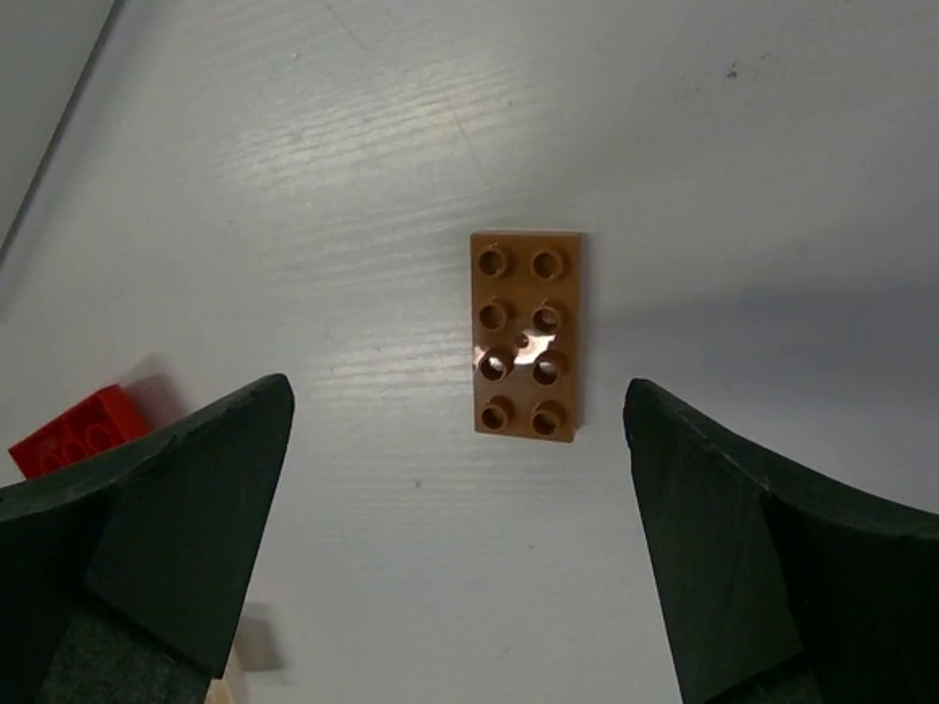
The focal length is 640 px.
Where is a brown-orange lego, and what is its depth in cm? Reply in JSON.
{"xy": [524, 270], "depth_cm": 18.6}
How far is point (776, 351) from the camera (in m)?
0.177
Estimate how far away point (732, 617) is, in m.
0.087
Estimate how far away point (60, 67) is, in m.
0.209
